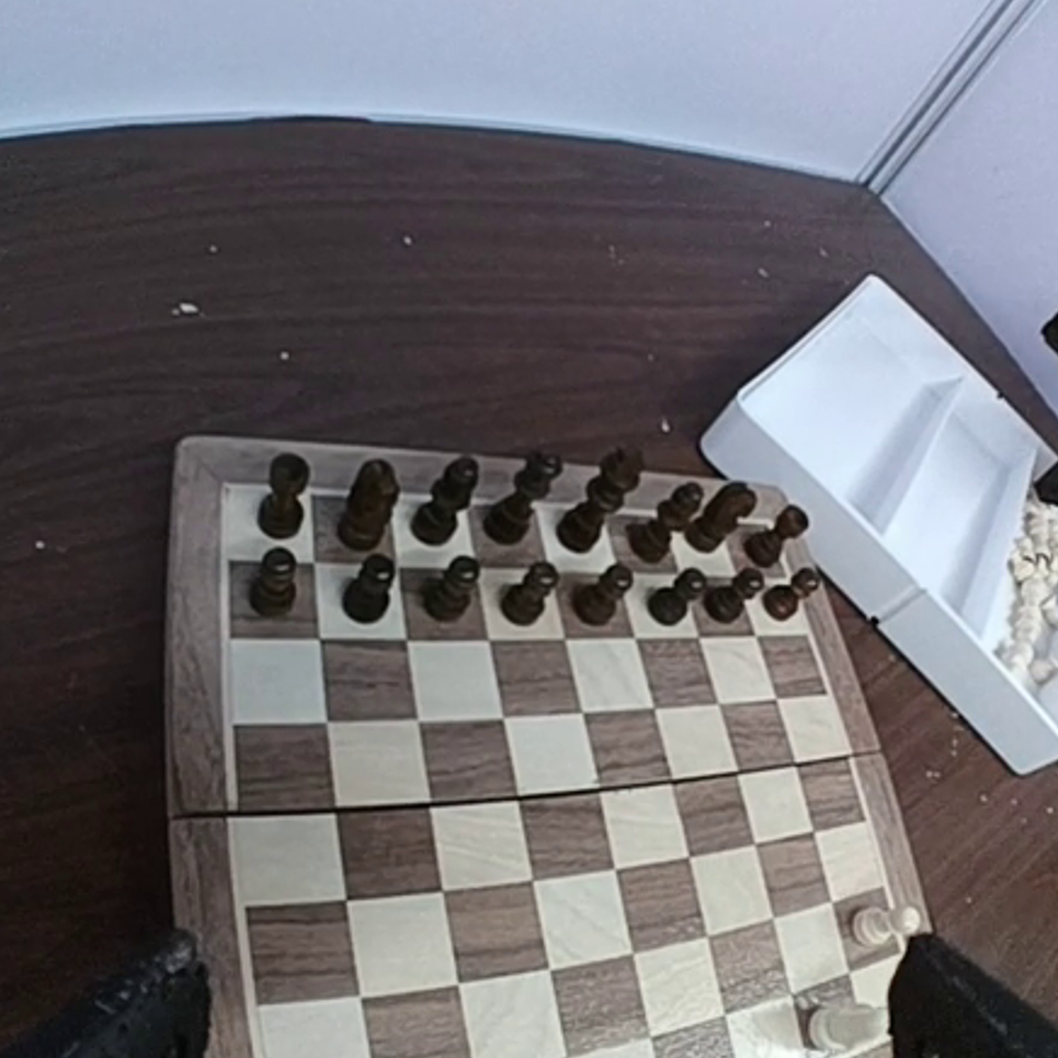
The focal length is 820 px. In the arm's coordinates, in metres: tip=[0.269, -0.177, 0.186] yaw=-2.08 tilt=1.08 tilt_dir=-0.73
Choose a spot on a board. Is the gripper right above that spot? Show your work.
Board: at (503, 872)
Spot straight below the gripper: (360, 1025)
Offset right in the image: about 0.043 m
Offset up in the image: about 0.053 m
Image right, in the arm's axes = (cos(yaw), sin(yaw)) = (cos(-2.08), sin(-2.08)) = (-0.487, -0.873)
Image up, in the arm's axes = (-sin(yaw), cos(yaw)) = (0.873, -0.487)
Move = offset right * image right + offset up * image up = 0.043 * (-0.487, -0.873) + 0.053 * (0.873, -0.487) = (0.025, -0.063) m
Target = tip + move = (0.269, -0.177) + (0.025, -0.063) = (0.294, -0.240) m
Distance to move = sqrt(0.025^2 + (-0.063)^2) = 0.068 m
Lined up (within 0.02 m)? 0.068 >= 0.02, so no
